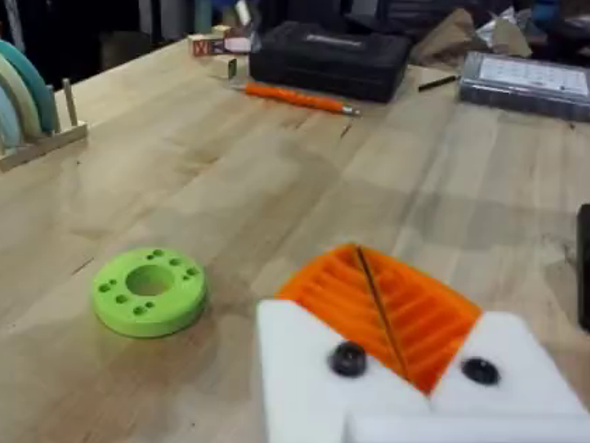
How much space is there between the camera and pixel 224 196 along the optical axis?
536mm

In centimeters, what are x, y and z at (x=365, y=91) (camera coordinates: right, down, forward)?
(10.3, -19.5, 79.1)

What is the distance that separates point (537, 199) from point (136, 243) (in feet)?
1.410

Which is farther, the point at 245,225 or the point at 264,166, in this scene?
the point at 264,166

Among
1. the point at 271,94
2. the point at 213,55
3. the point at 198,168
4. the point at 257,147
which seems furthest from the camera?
the point at 213,55

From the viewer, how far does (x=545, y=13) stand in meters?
1.504

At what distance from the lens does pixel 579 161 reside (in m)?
0.675

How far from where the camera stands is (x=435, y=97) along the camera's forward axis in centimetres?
83.2

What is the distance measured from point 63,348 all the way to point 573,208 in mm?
523

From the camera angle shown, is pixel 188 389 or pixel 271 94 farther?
pixel 271 94

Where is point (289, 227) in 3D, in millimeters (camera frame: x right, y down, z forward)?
(-6, 6, 500)

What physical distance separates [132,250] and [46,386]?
153mm

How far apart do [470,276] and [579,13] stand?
58.47 inches

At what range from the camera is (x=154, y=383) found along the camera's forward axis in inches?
13.13

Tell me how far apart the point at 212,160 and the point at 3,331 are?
0.314m

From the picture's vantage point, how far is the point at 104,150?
600 millimetres

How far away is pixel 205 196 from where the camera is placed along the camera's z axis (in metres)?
0.532

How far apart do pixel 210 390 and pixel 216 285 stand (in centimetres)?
10.5

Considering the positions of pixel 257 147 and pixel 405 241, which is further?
pixel 257 147

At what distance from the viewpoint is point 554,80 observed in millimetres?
831

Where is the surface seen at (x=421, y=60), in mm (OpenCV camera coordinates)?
(242, -312, 1035)

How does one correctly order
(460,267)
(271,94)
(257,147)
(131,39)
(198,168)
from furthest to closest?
(131,39), (271,94), (257,147), (198,168), (460,267)

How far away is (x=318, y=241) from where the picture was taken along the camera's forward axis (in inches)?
19.16
